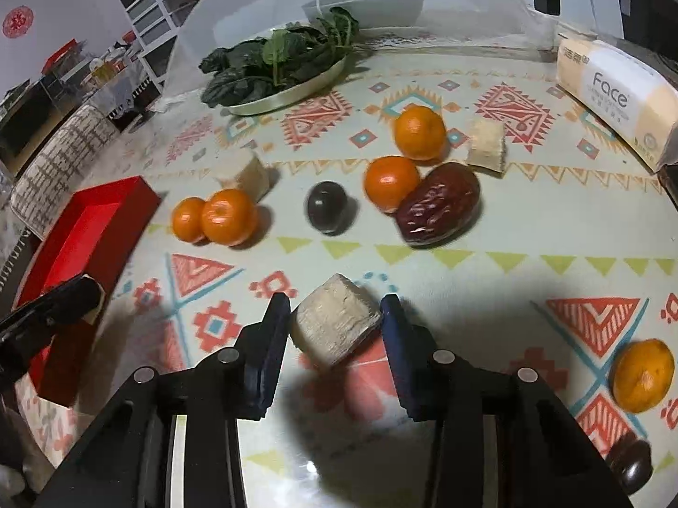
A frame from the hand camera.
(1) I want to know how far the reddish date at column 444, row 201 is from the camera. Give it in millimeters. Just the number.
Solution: 127
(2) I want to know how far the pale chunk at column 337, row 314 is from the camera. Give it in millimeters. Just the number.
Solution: 106
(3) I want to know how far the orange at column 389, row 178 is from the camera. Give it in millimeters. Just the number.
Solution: 146
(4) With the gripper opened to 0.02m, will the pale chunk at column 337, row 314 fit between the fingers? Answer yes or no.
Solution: No.
